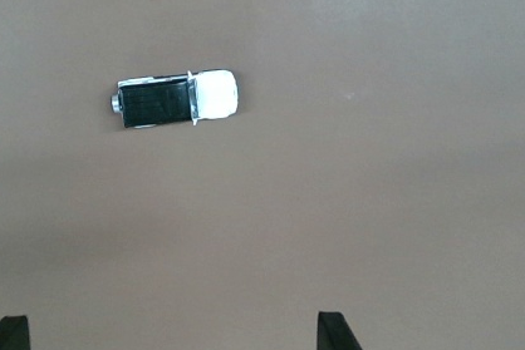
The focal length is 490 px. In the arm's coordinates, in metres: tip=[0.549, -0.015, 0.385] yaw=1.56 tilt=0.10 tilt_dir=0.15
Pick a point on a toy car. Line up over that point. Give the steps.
Toy car: pixel (176, 98)
Spot straight below the gripper: (192, 133)
Error right in the image ≈ -0.015 m
Error up in the image ≈ 0.043 m
Image right, in the arm's axes = (cos(yaw), sin(yaw)) = (cos(1.56), sin(1.56)) = (0.011, 1.000)
Image up, in the arm's axes = (-sin(yaw), cos(yaw)) = (-1.000, 0.011)
Move = error right × image right + error up × image up = -0.015 × (0.011, 1.000) + 0.043 × (-1.000, 0.011) = (-0.043, -0.015) m
Goal = tip + move = (0.549, -0.015) + (-0.043, -0.015) = (0.506, -0.030) m
Distance to move = √((-0.043)² + (-0.015)²) = 0.046 m
Lined up already (within 0.02 m)? 0.046 ≥ 0.02, so no
